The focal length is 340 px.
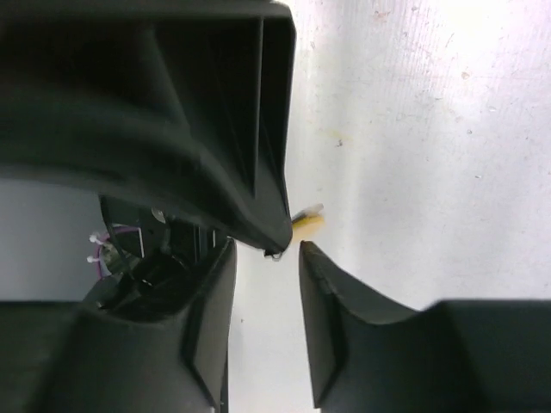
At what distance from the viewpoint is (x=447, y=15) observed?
9.43 inches

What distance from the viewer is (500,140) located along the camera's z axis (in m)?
0.26

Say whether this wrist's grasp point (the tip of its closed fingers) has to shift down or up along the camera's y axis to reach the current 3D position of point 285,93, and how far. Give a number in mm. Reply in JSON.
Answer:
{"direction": "up", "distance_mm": 54}

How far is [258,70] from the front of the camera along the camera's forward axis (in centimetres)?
8.5

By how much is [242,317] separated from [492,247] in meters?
0.27

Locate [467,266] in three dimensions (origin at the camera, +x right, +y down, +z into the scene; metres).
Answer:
(0.175, 0.055, 0.304)

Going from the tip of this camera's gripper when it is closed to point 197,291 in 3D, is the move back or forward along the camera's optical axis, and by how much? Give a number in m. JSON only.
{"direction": "back", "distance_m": 0.062}

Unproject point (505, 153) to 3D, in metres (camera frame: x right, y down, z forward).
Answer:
(0.181, -0.040, 0.262)

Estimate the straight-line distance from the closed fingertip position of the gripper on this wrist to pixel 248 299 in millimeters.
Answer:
258

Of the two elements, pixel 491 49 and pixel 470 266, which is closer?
pixel 491 49

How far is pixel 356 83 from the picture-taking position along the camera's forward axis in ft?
0.90

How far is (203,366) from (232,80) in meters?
0.07

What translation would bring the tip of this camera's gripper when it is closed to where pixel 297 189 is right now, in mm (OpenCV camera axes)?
(25, -34, 172)

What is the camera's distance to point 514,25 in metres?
0.23

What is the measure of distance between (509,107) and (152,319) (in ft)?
0.95

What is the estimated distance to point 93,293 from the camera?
0.27 metres

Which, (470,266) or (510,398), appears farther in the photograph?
(470,266)

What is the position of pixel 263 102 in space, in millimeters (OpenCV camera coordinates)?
(-3, -33, 110)

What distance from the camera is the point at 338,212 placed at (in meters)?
0.32

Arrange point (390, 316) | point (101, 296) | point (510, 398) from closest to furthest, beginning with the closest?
point (510, 398)
point (390, 316)
point (101, 296)

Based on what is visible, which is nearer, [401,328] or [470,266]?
[401,328]

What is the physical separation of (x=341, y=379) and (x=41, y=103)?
72mm

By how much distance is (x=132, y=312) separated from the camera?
69 mm

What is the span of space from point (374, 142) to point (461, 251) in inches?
4.97

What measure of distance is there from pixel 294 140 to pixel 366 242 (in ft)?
0.39

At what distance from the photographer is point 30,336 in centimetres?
3.1

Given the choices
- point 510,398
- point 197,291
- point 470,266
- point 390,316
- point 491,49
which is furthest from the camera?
point 470,266
